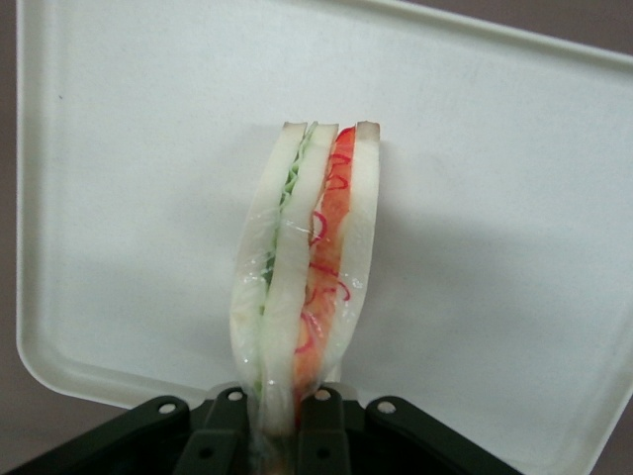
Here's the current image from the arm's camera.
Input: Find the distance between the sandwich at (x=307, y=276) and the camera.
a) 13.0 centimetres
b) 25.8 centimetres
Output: a
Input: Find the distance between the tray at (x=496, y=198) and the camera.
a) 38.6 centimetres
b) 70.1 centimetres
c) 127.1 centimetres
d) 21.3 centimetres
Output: d
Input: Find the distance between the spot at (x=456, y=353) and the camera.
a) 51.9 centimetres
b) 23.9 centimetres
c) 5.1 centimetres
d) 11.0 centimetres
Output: b
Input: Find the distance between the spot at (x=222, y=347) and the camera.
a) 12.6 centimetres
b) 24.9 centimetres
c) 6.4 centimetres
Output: b
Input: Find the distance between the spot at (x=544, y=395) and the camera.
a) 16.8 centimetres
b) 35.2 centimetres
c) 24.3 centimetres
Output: c
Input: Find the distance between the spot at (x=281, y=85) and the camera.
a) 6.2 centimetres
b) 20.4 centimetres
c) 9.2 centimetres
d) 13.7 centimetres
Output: b
